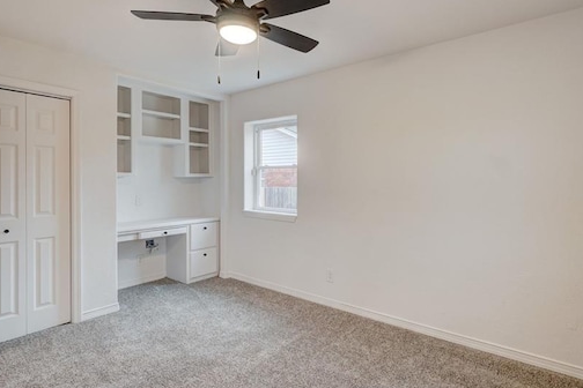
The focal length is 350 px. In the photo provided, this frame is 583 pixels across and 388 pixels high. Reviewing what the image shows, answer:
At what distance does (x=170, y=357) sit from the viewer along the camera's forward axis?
266 centimetres

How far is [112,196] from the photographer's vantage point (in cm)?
351

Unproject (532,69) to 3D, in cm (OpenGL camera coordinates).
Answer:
(169, 87, -228)

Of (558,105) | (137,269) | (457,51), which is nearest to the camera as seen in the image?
(558,105)

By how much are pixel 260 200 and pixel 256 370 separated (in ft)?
7.66

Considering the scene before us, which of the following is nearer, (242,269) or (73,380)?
(73,380)

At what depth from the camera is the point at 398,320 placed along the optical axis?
307 centimetres

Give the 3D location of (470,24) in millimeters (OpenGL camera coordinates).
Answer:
(1287, 1219, -2360)

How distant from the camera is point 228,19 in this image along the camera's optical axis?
174 cm

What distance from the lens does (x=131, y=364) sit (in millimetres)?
2583

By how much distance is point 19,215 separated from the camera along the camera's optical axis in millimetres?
3011

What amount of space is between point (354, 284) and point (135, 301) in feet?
7.54

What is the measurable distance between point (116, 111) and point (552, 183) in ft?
12.4

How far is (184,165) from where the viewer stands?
451 cm

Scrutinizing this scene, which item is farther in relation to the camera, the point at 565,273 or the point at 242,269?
the point at 242,269

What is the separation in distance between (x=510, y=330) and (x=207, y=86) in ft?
12.6

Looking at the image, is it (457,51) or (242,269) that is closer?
(457,51)

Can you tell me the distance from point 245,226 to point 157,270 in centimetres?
129

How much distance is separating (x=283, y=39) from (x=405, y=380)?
2.30 metres

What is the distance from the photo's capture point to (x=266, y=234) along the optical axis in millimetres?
4177

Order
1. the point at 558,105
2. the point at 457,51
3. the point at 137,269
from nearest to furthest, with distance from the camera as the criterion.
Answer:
the point at 558,105 < the point at 457,51 < the point at 137,269

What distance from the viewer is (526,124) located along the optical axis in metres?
2.32

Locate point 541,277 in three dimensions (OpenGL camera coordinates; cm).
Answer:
(175, -58, -231)
